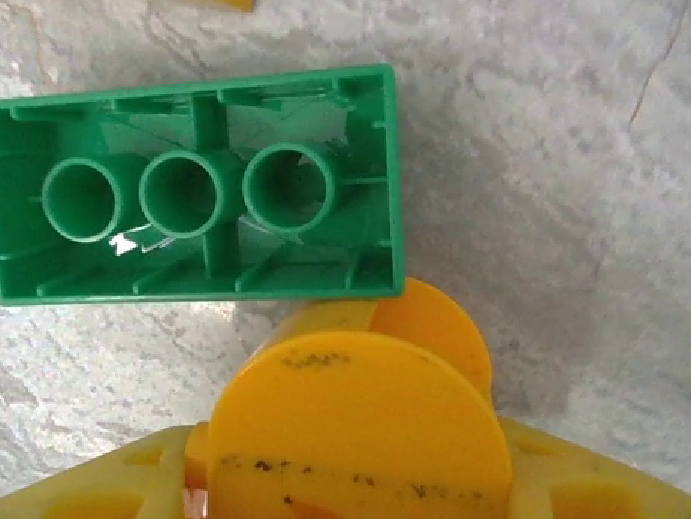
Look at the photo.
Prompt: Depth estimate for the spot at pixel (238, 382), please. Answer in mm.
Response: about 71 mm

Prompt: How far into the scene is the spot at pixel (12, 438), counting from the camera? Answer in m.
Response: about 0.123 m

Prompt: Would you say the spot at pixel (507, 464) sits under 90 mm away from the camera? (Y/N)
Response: Y

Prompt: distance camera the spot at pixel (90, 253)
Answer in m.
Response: about 0.104 m

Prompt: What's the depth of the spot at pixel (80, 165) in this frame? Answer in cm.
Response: about 9.0 cm

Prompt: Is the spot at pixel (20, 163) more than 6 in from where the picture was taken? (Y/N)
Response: N

